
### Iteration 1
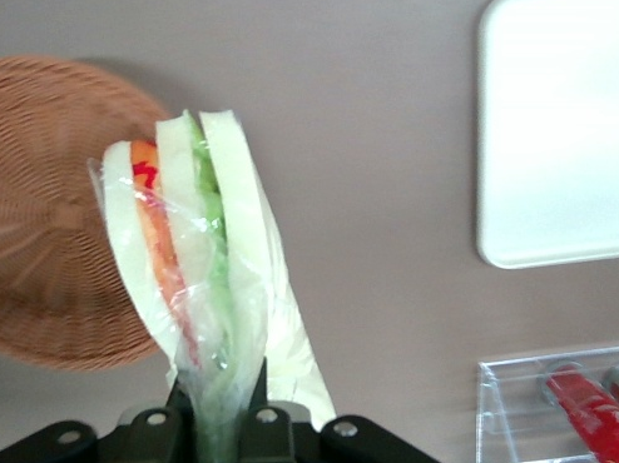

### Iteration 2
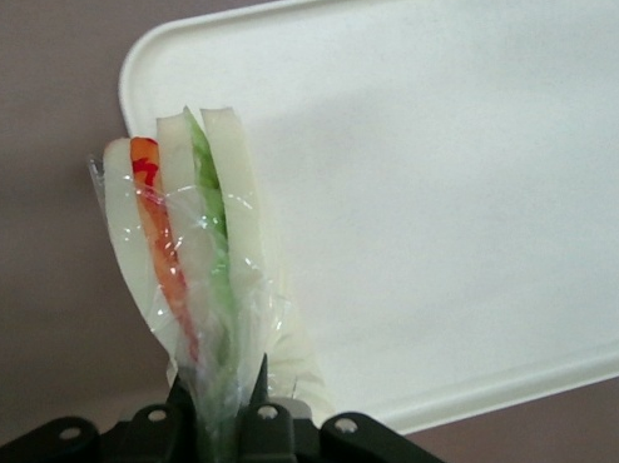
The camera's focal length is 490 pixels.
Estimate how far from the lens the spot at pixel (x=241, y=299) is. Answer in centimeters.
It's 13.9 centimetres away.
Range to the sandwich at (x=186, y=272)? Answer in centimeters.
That's 14.1 centimetres.
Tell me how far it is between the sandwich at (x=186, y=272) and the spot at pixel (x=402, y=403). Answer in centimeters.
~23.0 centimetres
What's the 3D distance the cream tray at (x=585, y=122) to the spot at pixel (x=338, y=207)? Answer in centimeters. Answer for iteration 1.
24.8 centimetres or so.
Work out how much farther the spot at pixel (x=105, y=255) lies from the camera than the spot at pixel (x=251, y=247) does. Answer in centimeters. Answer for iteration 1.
32.3 centimetres farther.
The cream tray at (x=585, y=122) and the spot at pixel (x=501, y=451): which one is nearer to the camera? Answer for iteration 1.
The cream tray at (x=585, y=122) is the nearer one.
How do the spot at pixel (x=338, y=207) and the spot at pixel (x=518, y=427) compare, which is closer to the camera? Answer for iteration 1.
The spot at pixel (x=338, y=207), by the look of it.
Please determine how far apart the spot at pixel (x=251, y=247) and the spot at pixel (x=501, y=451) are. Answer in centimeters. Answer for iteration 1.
My estimate is 59.5 centimetres.
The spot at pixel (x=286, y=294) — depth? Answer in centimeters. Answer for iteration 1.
That's 15.6 centimetres.
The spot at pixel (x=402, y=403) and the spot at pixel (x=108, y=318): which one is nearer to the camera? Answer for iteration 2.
The spot at pixel (x=108, y=318) sits closer.
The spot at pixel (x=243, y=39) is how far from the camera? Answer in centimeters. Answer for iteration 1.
The depth is 42.3 centimetres.
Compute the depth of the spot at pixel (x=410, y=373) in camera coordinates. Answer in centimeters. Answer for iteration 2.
Estimated at 31.8 centimetres.
